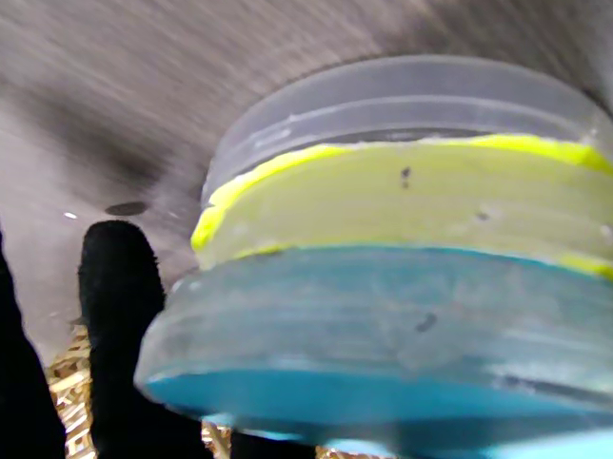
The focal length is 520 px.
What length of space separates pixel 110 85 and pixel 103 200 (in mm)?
46

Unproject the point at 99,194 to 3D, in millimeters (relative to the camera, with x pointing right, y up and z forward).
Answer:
(-53, 9, 130)

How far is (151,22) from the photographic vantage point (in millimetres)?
81

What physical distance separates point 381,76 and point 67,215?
0.329ft

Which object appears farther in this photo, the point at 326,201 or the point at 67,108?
the point at 67,108

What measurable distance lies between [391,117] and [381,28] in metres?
0.014

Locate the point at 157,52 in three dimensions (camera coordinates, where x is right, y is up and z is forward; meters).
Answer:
(-0.025, 0.030, 0.087)

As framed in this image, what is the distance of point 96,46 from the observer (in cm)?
8.6

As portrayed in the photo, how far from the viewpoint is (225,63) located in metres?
0.088

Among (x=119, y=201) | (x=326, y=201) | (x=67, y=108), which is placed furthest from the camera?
(x=119, y=201)

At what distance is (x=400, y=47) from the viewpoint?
3.32 inches

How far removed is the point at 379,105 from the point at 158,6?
0.037 metres

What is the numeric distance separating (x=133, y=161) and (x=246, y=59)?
43 millimetres

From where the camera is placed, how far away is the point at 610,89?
9.1cm

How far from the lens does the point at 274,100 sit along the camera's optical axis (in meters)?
0.093

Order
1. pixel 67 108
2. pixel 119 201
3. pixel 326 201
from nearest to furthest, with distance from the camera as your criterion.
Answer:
pixel 326 201 → pixel 67 108 → pixel 119 201

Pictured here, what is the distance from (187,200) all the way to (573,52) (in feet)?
0.287

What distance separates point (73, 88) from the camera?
9.5 cm

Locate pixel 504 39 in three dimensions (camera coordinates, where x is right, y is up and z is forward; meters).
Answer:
(0.030, 0.029, 0.082)

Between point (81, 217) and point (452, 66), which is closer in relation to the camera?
point (452, 66)

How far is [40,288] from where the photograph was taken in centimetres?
19.9

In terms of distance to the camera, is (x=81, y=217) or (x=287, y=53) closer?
(x=287, y=53)

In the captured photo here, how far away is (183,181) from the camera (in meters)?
0.123
